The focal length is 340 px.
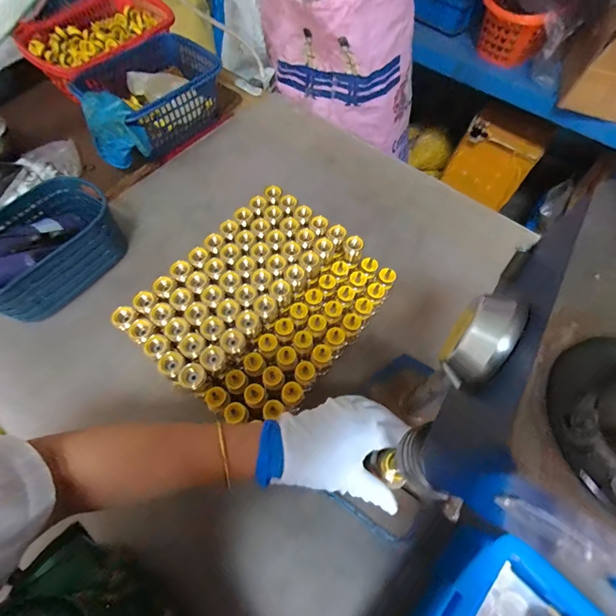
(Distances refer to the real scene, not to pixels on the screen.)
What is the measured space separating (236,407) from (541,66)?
43.79 inches

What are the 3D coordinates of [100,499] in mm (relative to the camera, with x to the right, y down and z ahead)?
(-177, 164, 289)

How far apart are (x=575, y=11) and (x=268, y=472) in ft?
4.214

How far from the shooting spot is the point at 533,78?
2.894 ft

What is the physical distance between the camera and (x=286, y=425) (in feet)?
1.060

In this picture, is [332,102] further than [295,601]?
Yes

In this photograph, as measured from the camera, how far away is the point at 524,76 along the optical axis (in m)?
0.906

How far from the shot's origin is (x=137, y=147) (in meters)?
0.600

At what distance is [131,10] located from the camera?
70.5cm

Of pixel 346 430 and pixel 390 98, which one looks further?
pixel 390 98

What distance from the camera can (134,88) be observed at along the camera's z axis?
58.9 centimetres

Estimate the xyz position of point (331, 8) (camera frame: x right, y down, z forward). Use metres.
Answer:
(0.038, -0.491, 0.552)

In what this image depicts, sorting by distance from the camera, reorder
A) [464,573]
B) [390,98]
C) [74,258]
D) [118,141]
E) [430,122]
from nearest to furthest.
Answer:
[464,573] → [74,258] → [118,141] → [390,98] → [430,122]

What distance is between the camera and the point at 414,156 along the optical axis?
4.545ft

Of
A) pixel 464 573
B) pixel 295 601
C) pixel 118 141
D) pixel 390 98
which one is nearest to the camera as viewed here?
pixel 464 573

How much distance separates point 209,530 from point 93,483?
0.541 ft

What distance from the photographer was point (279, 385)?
0.434 meters

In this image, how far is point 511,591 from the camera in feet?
1.068

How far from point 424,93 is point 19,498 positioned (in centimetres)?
163.5

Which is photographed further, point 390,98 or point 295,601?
point 390,98

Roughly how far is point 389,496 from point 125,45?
886mm

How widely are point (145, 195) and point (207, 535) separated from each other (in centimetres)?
55.3

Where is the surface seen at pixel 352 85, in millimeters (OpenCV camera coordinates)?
(88, -437, 661)
